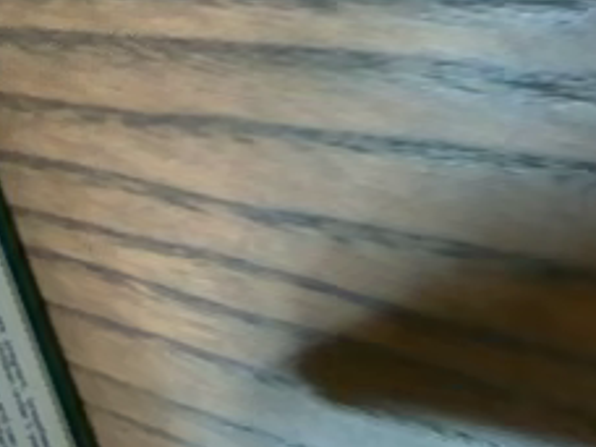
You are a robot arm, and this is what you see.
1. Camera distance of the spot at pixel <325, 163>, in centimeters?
~9.8 cm
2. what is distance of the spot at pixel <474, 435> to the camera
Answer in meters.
~0.101 m
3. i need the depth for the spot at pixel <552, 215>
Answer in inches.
~3.6 in
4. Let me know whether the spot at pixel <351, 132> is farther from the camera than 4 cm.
yes
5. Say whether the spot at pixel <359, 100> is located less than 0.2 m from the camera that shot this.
yes
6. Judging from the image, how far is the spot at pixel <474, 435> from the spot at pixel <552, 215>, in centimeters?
~2.8 cm
